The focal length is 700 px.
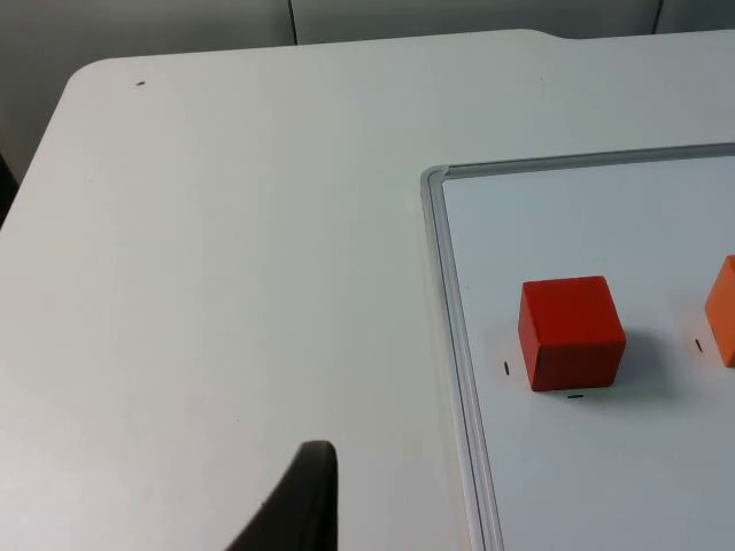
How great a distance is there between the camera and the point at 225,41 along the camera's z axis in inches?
31.62

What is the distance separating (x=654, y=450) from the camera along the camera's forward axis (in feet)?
1.358

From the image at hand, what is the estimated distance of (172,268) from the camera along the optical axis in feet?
1.790

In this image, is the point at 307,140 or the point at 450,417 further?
the point at 307,140

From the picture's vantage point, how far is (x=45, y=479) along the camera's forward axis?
0.431 m

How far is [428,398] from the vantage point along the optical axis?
1.481 feet

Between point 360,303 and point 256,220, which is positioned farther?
point 256,220

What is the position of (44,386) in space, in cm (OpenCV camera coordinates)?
(-22.0, 6.6, 47.8)

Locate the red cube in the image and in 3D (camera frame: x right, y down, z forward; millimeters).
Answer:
(572, 333), at (116, 26, 408)

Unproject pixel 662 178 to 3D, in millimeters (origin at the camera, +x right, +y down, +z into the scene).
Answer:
(233, -88, 571)

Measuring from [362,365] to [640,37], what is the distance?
1.589ft

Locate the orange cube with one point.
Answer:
(724,312)

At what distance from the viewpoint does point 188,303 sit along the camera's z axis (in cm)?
52.0

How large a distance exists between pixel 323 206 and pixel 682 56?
0.393m

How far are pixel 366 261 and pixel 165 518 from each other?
230mm

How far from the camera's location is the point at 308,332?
495mm

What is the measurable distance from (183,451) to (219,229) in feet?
0.661

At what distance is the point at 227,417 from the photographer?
45.2 cm

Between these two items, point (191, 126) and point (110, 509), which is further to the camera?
point (191, 126)
